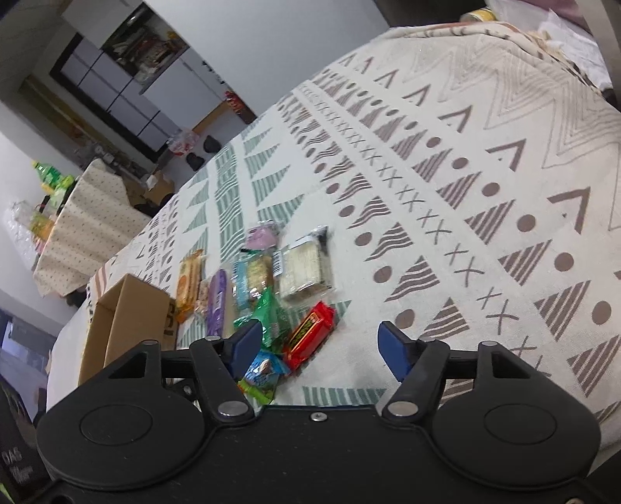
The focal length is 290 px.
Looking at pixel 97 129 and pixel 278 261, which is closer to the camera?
pixel 278 261

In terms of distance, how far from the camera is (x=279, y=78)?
1324 mm

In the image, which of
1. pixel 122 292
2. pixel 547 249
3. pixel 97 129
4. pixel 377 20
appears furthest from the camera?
pixel 97 129

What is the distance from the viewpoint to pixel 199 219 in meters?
0.512

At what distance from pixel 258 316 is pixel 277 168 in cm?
27.1

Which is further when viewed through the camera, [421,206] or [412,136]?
[412,136]

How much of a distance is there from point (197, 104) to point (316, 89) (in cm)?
239.4

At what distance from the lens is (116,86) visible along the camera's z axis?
2166 millimetres

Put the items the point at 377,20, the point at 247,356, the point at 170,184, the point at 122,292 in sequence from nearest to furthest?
the point at 247,356, the point at 122,292, the point at 377,20, the point at 170,184

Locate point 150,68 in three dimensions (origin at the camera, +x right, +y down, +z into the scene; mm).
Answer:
(-1598, -1772, 1981)

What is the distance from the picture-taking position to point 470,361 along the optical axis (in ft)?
0.267

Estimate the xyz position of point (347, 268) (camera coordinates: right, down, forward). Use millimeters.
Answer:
(27, 12, 267)

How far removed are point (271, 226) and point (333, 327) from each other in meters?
0.157

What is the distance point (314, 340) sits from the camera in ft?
0.775

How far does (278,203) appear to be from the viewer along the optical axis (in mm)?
382

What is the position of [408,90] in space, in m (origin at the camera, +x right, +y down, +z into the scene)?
(0.125, -0.229, 0.342)

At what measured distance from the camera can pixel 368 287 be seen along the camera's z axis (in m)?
0.243

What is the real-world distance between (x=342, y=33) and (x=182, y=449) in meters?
1.676

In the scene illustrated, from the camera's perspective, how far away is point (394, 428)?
5.0cm

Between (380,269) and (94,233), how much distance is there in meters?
1.034

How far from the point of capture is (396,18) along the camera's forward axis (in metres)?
0.458

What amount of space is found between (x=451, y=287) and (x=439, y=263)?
0.024 meters
